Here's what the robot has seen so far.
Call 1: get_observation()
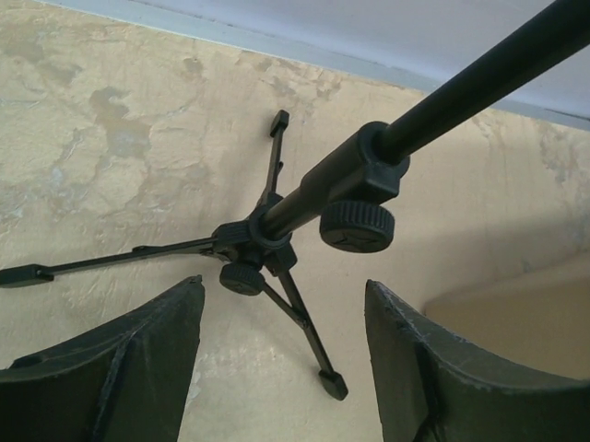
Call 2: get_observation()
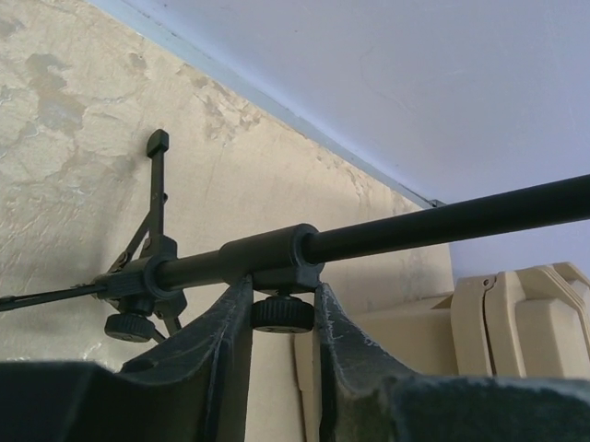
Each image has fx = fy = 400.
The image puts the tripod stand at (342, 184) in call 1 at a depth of 12.0 cm.
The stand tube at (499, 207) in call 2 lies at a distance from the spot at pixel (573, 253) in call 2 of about 70.8 cm.
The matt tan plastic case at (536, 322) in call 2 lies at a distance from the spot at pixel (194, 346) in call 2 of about 21.6 cm.
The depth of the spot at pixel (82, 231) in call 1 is 21.7 cm.
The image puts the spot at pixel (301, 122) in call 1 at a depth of 30.8 cm.
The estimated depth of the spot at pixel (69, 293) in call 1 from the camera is 20.6 cm.
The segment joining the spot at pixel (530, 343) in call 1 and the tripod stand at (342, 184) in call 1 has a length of 17.7 cm.
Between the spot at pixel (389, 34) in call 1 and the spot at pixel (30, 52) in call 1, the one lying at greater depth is the spot at pixel (389, 34) in call 1.
